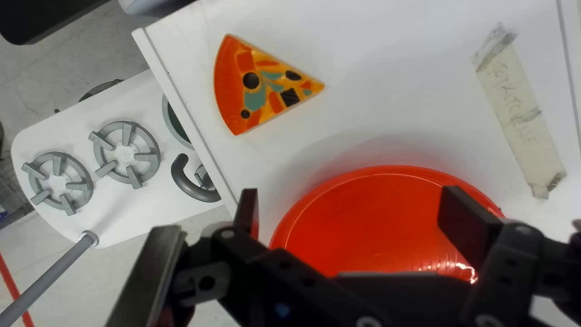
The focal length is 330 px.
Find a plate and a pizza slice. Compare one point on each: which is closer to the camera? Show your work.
Plate: pixel (362, 218), depth ≈ 25.5 cm
Pizza slice: pixel (258, 91), depth ≈ 22.5 cm
Compare the depths: 22.5 < 25.5
Closer to the camera: pizza slice
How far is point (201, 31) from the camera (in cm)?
21.8
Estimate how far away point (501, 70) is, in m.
0.212
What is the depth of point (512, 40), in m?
0.206
